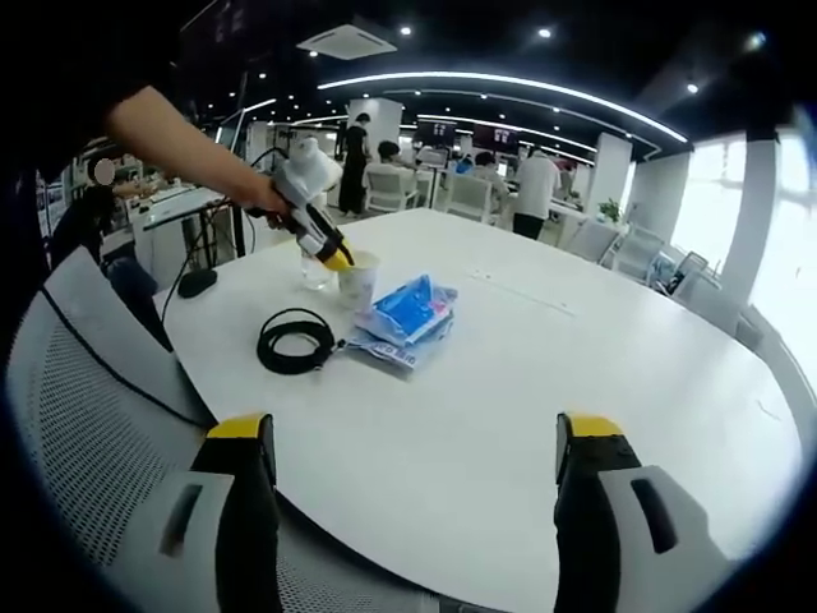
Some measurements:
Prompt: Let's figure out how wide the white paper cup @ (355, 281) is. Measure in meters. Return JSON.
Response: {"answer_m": 0.06}

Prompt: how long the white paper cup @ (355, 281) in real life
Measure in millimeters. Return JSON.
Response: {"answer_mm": 96}

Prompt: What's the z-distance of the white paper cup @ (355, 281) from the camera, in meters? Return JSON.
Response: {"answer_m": 0.42}

